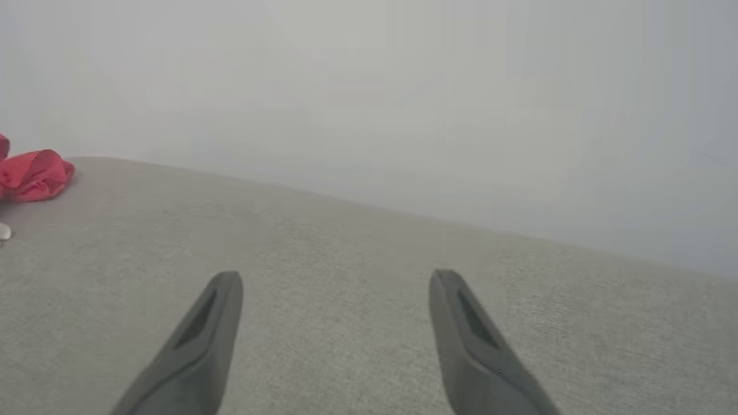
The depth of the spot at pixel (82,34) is 62.8 centimeters.
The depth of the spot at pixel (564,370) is 25.0 centimeters.
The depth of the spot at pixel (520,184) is 50.6 centimeters.
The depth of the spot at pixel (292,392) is 24.0 centimeters.
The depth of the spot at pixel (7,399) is 24.6 centimeters.
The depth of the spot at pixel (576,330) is 27.5 centimeters.
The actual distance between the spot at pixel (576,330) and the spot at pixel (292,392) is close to 16.4 centimeters.
